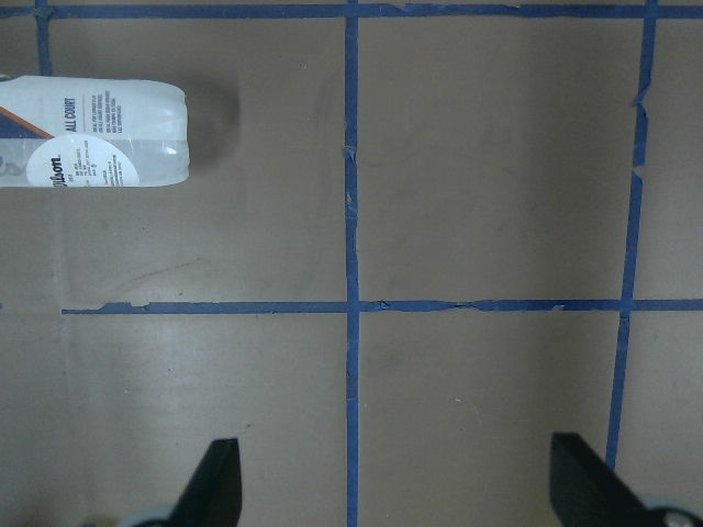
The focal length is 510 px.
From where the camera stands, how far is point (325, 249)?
42.9 cm

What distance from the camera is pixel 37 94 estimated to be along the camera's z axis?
34.5 centimetres

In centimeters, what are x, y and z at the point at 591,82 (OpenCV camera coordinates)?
(18.8, -14.3, 40.9)

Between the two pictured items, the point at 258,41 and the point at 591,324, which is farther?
the point at 591,324

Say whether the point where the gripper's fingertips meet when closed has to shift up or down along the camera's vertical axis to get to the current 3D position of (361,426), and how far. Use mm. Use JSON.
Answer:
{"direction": "down", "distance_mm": 90}

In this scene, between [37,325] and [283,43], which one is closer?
[283,43]

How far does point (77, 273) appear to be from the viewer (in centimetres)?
43.0

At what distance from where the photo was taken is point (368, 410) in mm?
455

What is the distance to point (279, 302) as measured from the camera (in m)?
0.437

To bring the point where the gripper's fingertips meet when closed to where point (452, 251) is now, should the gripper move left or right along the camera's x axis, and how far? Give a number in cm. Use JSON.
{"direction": "right", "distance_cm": 6.9}

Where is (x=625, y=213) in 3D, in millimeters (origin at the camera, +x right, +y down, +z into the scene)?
(226, -39, 428)

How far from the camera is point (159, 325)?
1.440ft

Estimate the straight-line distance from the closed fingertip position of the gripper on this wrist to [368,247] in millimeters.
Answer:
279

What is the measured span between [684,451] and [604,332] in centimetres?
14.4

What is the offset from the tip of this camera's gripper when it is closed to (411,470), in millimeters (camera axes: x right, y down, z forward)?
(38, 133, 306)

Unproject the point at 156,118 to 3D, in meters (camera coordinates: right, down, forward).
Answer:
(-0.142, -0.100, 0.357)

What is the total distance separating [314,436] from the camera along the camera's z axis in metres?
0.458

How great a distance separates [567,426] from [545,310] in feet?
0.370

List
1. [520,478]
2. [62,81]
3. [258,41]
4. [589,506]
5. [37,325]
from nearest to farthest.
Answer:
[589,506]
[62,81]
[258,41]
[37,325]
[520,478]

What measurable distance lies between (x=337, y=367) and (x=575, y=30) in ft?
1.113

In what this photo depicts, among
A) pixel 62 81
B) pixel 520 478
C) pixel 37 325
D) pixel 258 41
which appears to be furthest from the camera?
pixel 520 478

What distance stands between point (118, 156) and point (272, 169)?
0.116 metres

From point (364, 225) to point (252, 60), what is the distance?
0.159 m

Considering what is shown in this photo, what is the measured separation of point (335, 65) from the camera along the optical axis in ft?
1.326

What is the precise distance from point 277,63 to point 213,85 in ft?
0.177

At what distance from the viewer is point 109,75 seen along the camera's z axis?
0.405 m

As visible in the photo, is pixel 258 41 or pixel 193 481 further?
pixel 258 41
